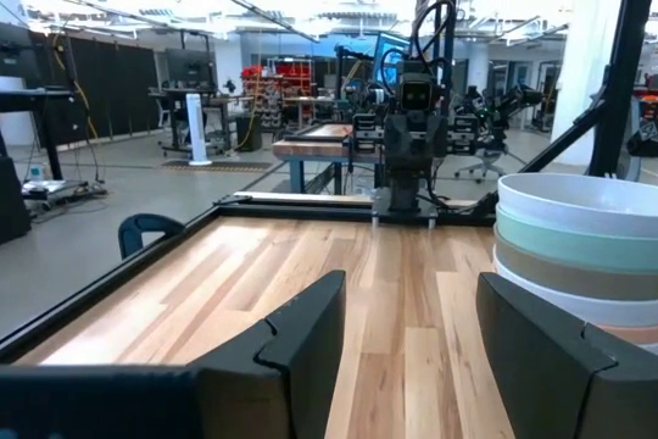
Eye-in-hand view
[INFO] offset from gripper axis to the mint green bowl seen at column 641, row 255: Right 0.151 metres, down 0.047 metres.
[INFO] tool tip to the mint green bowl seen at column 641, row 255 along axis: 0.127 metres.
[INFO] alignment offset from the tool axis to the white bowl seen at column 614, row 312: Right 0.146 metres, down 0.092 metres.
